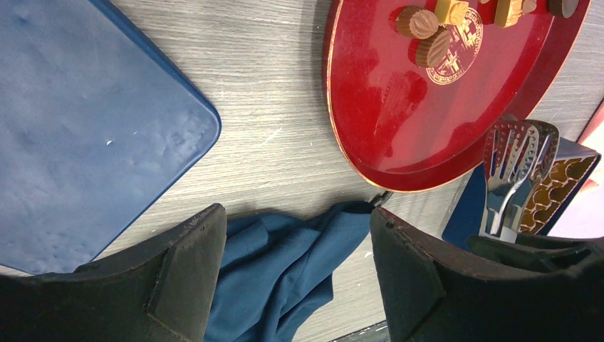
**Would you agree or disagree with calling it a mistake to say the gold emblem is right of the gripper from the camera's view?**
disagree

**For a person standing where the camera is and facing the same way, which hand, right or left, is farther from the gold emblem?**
left

